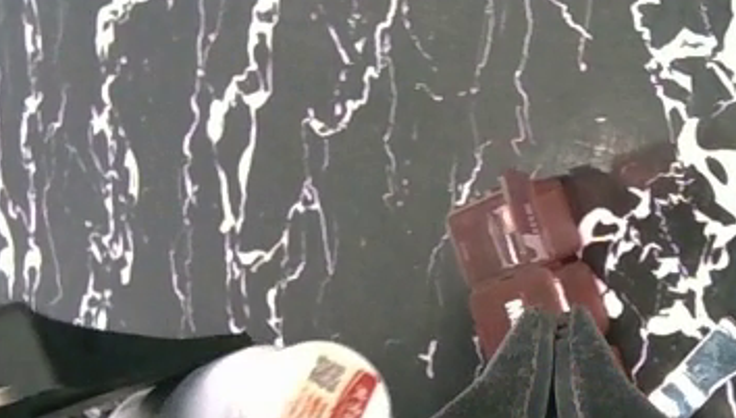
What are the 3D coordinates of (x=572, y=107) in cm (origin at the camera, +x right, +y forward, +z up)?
(6.6, 28.4, 3.3)

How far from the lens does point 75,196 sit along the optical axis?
0.564 meters

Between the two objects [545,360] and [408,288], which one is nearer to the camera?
[545,360]

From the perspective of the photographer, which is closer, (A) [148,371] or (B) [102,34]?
(A) [148,371]

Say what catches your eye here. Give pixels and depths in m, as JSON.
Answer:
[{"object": "container", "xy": [524, 252], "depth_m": 0.283}]

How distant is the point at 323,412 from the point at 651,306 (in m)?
0.104

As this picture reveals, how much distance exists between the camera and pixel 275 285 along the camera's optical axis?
0.427m

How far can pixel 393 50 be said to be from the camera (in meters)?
0.343

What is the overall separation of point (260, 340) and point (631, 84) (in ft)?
0.782

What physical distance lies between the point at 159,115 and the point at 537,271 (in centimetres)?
26.4

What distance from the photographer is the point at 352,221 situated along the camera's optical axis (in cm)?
37.7

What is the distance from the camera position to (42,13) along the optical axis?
1.835 ft

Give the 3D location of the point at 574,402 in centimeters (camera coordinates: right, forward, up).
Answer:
(2.3, 9.7, -2.1)

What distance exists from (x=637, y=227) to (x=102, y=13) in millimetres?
338

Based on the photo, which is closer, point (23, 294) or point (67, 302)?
point (67, 302)

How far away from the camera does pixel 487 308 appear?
0.969 feet

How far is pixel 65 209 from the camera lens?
0.577m

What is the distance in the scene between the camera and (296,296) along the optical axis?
415 mm
